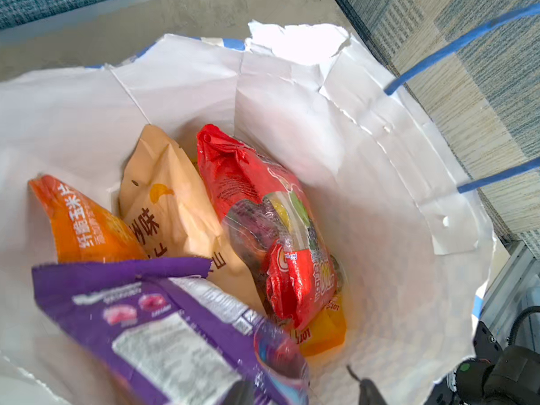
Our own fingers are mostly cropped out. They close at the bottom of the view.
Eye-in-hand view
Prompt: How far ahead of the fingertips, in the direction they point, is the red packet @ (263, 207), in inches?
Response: 6.3 inches

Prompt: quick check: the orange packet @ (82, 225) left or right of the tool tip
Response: left

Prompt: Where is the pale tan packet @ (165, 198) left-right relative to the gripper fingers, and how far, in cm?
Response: left by 10.5 centimeters

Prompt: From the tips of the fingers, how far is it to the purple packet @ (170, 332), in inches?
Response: 4.4 inches

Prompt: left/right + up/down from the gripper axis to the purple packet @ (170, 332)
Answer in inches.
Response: left by 3.0 inches and down by 1.7 inches

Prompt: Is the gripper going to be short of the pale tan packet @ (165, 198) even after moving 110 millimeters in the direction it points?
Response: yep

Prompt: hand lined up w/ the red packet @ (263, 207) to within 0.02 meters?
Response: nope

